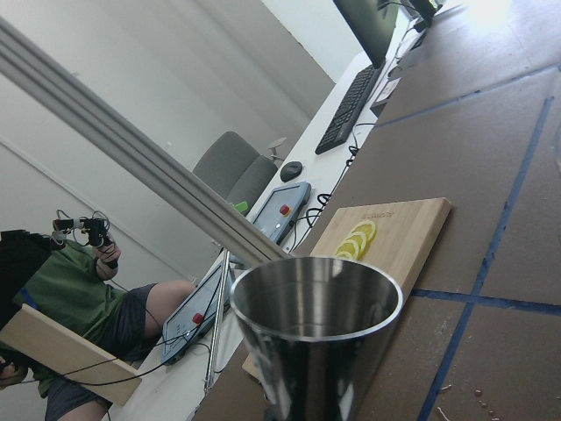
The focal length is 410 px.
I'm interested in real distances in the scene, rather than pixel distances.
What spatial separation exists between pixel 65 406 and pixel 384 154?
4.269 ft

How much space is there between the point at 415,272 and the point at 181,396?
708 millimetres

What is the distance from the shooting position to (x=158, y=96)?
8.695 ft

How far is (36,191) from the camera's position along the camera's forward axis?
7.503ft

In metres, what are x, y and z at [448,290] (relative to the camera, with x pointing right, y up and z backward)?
(0.194, -0.090, -0.472)

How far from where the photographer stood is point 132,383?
1.19m

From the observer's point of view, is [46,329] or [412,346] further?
[46,329]

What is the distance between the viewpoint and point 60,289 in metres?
1.52

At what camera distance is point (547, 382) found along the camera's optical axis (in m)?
0.33

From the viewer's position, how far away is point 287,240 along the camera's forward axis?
109.3 cm

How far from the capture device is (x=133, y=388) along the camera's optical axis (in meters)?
1.19

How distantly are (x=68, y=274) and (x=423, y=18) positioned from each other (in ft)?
4.95

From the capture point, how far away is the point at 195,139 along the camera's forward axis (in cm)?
275.7

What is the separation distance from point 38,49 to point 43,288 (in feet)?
3.88

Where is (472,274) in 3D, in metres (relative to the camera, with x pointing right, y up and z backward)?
(0.217, -0.070, -0.461)

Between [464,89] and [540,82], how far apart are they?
159mm

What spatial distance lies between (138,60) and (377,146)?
2.23 meters

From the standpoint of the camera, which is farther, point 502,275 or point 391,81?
point 391,81

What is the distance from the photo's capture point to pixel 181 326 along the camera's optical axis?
118.3 cm

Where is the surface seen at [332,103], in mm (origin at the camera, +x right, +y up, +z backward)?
(210, 441, -1654)

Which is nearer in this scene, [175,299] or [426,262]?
[426,262]

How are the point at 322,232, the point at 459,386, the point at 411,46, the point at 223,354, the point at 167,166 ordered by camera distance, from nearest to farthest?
the point at 459,386 → the point at 167,166 → the point at 322,232 → the point at 223,354 → the point at 411,46

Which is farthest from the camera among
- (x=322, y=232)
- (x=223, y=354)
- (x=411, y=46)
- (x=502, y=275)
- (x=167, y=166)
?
(x=411, y=46)
